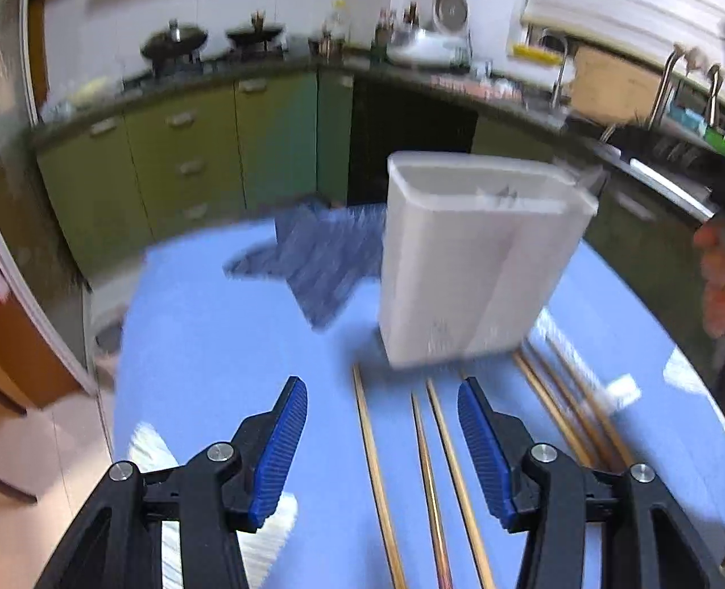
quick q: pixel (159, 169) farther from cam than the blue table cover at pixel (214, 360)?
Yes.
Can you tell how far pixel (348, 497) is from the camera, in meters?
The camera is 0.211 m from pixel (348, 497).
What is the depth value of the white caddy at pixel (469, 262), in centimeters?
Its depth is about 21.2 cm.
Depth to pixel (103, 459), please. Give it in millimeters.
The camera is 787 mm from pixel (103, 459).
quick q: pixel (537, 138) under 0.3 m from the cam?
No.
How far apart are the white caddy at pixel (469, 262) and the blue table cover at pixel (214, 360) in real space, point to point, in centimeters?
Around 22.6 cm, point to point.
